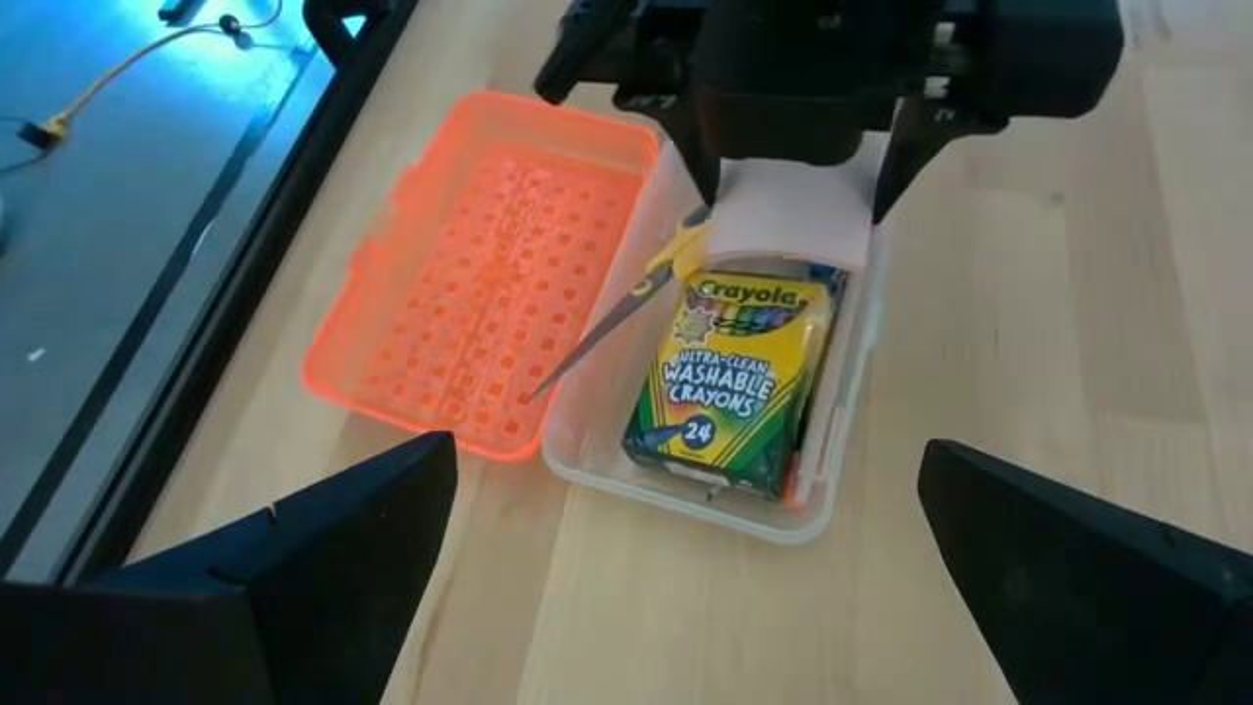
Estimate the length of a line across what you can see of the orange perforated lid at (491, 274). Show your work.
Actual size ≈ 22.4 cm
Edge pixels: (399, 425), (591, 114)
Apparent size = sqrt((591 - 399)^2 + (425 - 114)^2) = 365 px
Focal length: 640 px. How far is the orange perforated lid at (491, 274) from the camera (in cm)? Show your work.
Depth = focal length * actual size / apparent size = 640 * 22.4 / 365 = 39.3 cm
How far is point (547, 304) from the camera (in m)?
0.366
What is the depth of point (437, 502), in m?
0.099
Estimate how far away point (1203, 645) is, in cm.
6.0
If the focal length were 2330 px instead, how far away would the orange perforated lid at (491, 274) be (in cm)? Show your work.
Depth = focal length * actual size / apparent size = 2330 * 22.4 / 365 = 143.0 cm
